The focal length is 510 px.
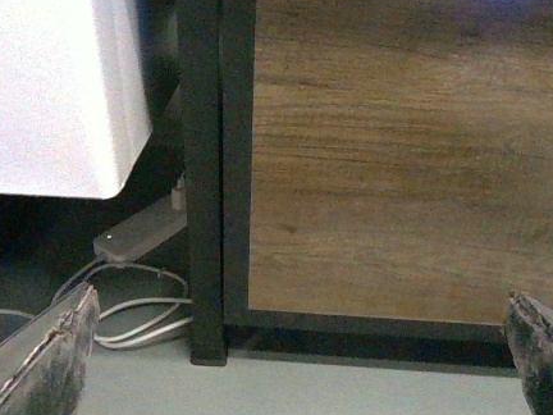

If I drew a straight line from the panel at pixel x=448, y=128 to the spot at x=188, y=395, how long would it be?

about 0.469 metres

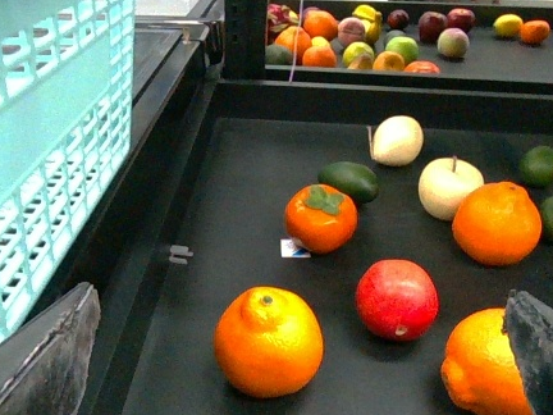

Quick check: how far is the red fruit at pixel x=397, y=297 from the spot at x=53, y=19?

about 0.392 metres

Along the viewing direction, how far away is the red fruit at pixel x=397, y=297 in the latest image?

about 0.516 metres

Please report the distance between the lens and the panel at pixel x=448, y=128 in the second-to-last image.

about 0.483 metres

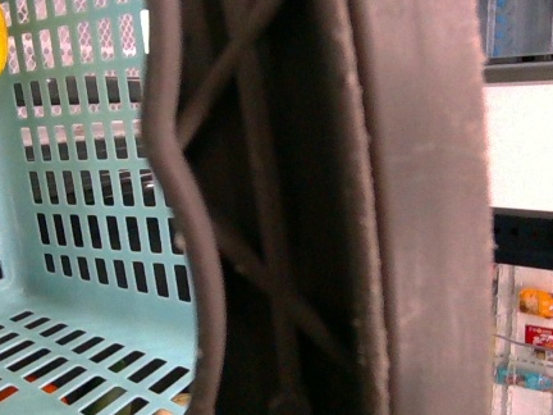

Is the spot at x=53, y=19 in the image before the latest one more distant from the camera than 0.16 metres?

yes

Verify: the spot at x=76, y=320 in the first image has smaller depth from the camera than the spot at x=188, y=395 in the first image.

yes

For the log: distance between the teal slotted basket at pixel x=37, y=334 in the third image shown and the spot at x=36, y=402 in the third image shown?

about 0.062 metres

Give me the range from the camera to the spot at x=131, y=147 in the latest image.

about 0.275 metres

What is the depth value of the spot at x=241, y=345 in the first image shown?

about 0.739 metres

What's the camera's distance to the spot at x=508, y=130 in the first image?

about 0.482 metres

